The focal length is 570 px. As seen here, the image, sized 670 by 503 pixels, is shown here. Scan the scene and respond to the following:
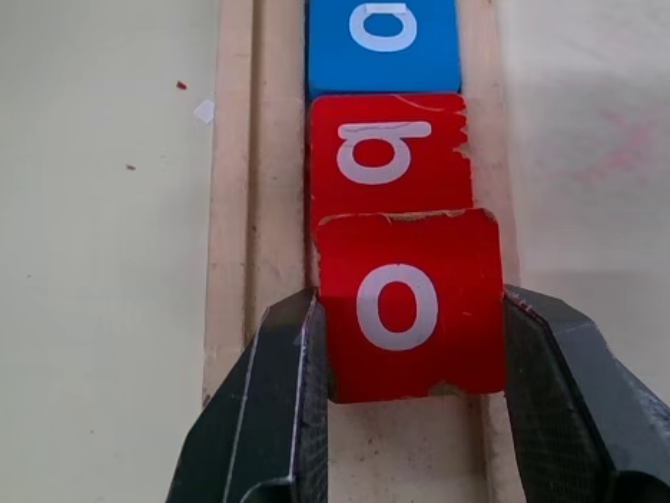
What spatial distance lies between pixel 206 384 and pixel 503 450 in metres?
0.054

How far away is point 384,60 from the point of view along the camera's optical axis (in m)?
0.113

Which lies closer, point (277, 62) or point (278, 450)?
point (278, 450)

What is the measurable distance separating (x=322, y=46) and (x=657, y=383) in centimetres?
9.1

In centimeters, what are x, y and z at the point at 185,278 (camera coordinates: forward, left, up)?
(10.8, 2.8, -0.5)

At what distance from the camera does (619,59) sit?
0.393 feet

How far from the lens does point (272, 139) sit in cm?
11.3

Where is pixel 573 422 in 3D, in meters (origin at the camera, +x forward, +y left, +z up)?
(0.062, -0.027, -0.019)

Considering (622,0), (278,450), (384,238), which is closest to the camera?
(278,450)

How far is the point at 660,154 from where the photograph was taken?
0.375 feet

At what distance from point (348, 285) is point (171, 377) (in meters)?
0.038

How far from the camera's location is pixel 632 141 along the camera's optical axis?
11.5 centimetres

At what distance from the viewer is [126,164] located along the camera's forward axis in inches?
4.56

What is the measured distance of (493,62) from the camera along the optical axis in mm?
116

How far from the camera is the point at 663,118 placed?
0.382 feet

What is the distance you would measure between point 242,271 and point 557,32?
0.278 feet

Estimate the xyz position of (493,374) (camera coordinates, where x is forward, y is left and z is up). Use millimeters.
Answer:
(90, -26, -20)

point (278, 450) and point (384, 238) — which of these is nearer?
point (278, 450)

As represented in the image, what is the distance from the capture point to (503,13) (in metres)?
0.122

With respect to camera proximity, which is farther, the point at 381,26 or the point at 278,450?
the point at 381,26

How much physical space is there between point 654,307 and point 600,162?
3.1 cm

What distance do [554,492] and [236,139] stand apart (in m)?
0.084

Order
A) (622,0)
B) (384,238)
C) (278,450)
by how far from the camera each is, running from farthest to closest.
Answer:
(622,0), (384,238), (278,450)
